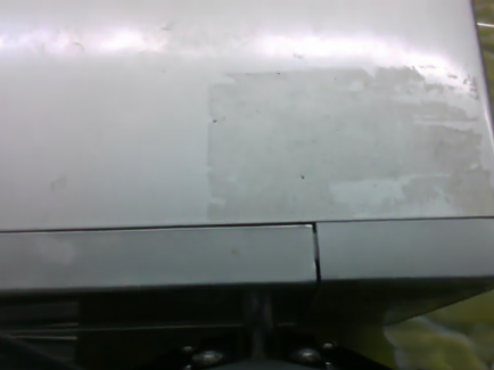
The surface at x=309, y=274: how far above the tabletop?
The surface at x=309, y=274 is 27 centimetres above the tabletop.

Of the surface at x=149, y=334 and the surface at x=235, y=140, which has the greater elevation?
The one that's higher is the surface at x=235, y=140.

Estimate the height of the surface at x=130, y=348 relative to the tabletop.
Relative to the tabletop, the height of the surface at x=130, y=348 is 0 centimetres.

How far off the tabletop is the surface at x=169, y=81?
Measured up from the tabletop, the surface at x=169, y=81 is at 27 centimetres.

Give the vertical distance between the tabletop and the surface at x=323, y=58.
Relative to the tabletop, the height of the surface at x=323, y=58 is 27 centimetres.

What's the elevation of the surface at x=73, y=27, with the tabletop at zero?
Relative to the tabletop, the height of the surface at x=73, y=27 is 27 centimetres.

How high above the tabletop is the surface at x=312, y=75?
Measured up from the tabletop, the surface at x=312, y=75 is at 27 centimetres.

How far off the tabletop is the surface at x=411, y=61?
The surface at x=411, y=61 is 27 centimetres above the tabletop.

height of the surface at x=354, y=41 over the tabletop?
Relative to the tabletop, the height of the surface at x=354, y=41 is 27 centimetres.

